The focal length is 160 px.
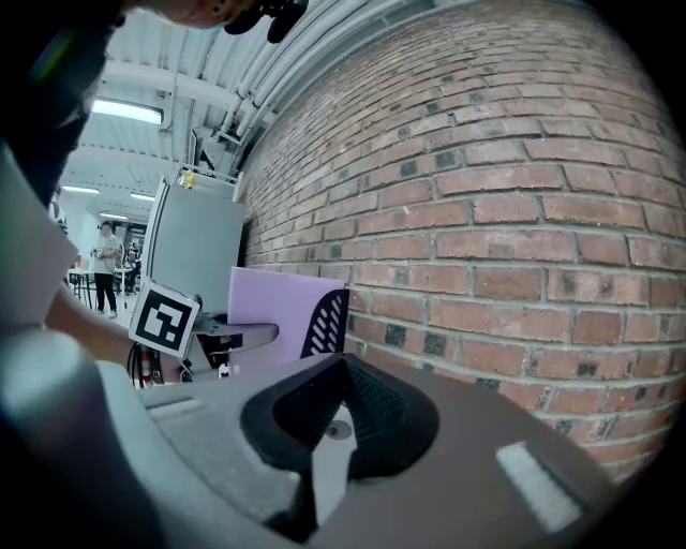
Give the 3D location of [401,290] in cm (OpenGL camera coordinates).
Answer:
(11.2, -3.3, -30.5)

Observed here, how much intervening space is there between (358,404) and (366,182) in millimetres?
437

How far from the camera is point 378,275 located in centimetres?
34.1

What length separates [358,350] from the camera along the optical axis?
1.166 ft

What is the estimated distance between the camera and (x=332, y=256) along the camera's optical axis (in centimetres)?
43.9

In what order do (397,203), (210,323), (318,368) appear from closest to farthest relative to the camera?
(318,368)
(210,323)
(397,203)

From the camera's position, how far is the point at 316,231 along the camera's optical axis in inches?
19.51

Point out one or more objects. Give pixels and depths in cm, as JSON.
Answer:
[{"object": "folder", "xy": [273, 312], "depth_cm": 24.7}]

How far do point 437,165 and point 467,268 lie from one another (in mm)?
214

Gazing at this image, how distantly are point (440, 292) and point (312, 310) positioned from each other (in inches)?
9.35

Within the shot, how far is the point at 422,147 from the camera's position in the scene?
0.936 ft

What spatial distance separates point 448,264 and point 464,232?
2.46 inches

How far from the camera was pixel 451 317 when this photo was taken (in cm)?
23.9

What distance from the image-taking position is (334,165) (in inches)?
18.56

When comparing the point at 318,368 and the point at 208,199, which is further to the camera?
the point at 208,199

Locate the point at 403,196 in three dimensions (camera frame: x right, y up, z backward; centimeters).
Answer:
(12.6, 16.3, -31.4)

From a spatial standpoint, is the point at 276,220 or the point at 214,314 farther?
the point at 276,220

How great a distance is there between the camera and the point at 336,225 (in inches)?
17.30
